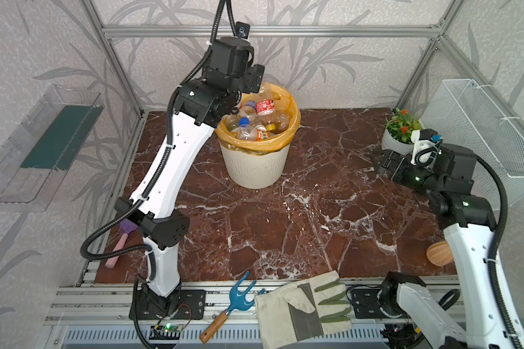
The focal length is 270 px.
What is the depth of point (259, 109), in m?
0.852
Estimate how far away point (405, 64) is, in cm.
109.8
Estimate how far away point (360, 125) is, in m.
1.179
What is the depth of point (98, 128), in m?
0.981
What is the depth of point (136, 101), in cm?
120.5
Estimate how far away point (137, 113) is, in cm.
124.1
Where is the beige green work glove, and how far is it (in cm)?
(319, 305), 74.0 cm
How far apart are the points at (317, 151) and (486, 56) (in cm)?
59.9
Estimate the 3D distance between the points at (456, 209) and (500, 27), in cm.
60.4
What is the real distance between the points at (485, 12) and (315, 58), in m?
0.523
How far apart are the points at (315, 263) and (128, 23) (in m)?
1.006
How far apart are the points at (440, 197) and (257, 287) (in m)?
0.549
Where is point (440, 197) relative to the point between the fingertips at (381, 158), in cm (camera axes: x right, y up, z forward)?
0.8, -5.6, -22.6
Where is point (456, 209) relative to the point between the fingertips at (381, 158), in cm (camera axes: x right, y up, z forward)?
1.4, -6.8, -25.9
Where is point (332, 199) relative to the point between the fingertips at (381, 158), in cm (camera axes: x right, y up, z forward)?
-7.2, -16.5, 21.8
